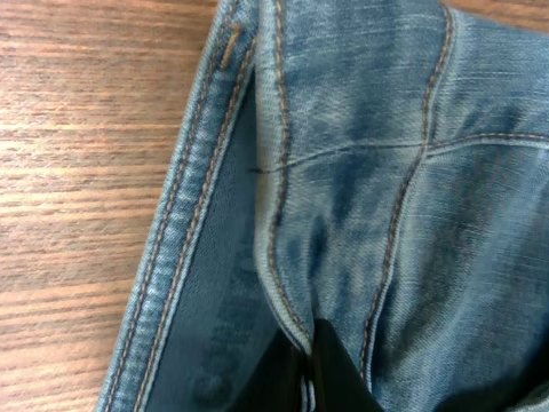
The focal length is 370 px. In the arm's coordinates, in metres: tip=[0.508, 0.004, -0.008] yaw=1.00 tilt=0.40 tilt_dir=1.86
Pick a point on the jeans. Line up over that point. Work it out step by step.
Jeans: at (419, 195)
Going straight down, the gripper lands at: (303, 334)
Gap right in the image ~ 0.033 m
Gap up in the image ~ 0.035 m
Image right, in the arm's axes = (cos(yaw), sin(yaw)) = (cos(1.00), sin(1.00)) = (0.540, 0.841)
Image up, in the arm's axes = (-sin(yaw), cos(yaw)) = (-0.841, 0.540)
Move = gap right * image right + gap up * image up = 0.033 * (0.540, 0.841) + 0.035 * (-0.841, 0.540) = (-0.012, 0.047) m
New position = tip + move = (0.508, 0.004) + (-0.012, 0.047) = (0.496, 0.051) m
Distance to move = sqrt((-0.012)**2 + 0.047**2) = 0.049 m
Lined up before moving (within 0.02 m)? 0.049 >= 0.02, so no
